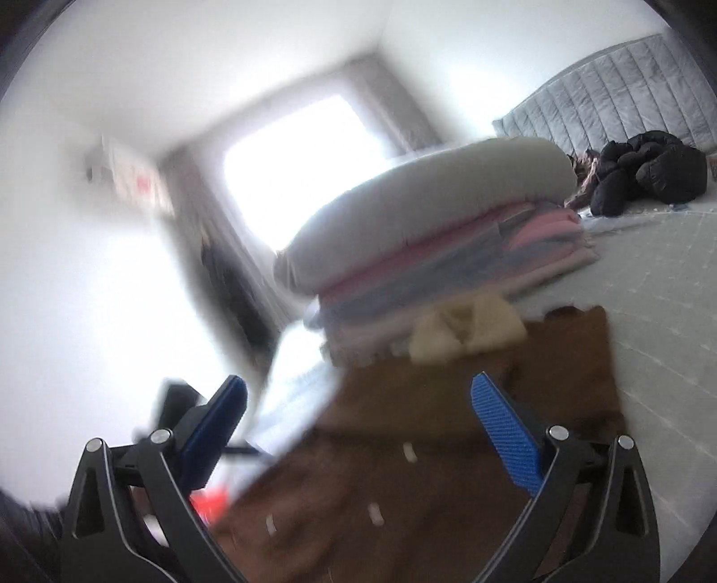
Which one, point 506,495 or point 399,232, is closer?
point 506,495

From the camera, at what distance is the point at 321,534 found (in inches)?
10.43

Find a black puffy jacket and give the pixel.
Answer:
(650, 171)

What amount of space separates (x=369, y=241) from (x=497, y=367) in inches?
20.42

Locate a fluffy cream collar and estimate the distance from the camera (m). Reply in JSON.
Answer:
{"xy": [466, 328], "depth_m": 0.574}

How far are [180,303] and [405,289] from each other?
187.2cm

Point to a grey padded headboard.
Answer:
(628, 94)

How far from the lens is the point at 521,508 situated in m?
0.174

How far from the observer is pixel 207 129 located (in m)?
2.193

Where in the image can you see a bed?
(663,314)

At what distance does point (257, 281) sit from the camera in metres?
2.693

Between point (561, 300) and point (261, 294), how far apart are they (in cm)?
267.8

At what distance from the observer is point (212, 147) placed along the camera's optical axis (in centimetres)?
228.0

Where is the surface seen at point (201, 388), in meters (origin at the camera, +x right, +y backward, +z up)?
(-1.096, -1.623, -0.623)

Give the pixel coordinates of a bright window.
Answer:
(305, 162)

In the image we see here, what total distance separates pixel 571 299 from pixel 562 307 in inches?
2.85

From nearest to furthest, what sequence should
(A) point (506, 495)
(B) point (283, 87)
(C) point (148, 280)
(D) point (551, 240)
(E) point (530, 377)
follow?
(A) point (506, 495) → (E) point (530, 377) → (D) point (551, 240) → (C) point (148, 280) → (B) point (283, 87)

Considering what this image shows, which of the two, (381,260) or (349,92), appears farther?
(349,92)

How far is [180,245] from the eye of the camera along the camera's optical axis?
2.212m

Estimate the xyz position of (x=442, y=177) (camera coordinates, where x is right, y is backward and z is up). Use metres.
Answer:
(0.225, -0.668, 0.327)

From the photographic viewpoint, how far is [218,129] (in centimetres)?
224.2

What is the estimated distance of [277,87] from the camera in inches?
86.58
